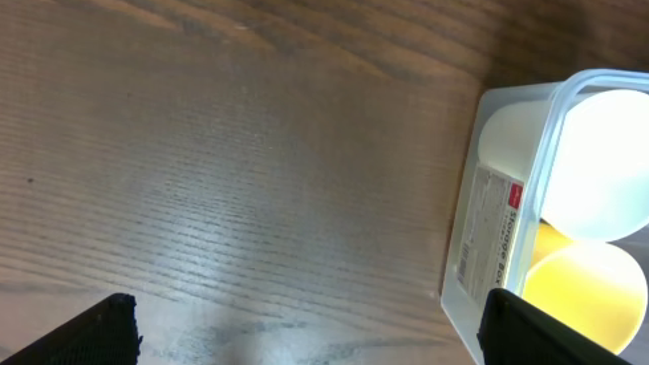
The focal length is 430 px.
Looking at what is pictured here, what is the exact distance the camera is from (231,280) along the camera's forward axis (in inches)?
11.79

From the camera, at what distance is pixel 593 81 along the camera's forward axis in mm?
206

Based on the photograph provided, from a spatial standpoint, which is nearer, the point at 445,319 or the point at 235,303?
the point at 235,303

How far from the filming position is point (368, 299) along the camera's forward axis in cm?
31.7

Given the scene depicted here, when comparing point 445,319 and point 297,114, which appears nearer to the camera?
point 297,114

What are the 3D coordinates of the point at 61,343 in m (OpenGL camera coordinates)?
(-0.043, -0.026, -0.069)

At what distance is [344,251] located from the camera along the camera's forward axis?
1.005 feet

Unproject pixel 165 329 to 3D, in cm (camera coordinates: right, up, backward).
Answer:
(-11.2, -10.3, -30.1)

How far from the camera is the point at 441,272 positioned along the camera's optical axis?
321 millimetres

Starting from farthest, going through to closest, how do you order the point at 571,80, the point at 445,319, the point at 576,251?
the point at 445,319, the point at 576,251, the point at 571,80

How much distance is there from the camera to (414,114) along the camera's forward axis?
0.290m

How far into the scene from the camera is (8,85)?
0.249 meters

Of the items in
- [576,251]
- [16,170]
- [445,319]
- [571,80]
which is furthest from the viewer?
[445,319]

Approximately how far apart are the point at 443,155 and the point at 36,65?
0.878ft

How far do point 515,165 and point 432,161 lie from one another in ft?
0.238

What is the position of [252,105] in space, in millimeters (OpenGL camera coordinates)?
(-46, 50, -273)

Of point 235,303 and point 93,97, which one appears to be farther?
point 235,303

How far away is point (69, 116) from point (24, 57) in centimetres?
4.3

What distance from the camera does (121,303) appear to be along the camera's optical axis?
88 millimetres

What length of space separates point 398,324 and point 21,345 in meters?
0.266

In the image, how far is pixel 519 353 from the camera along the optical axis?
8.3cm

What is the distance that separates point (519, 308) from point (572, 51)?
0.272 meters
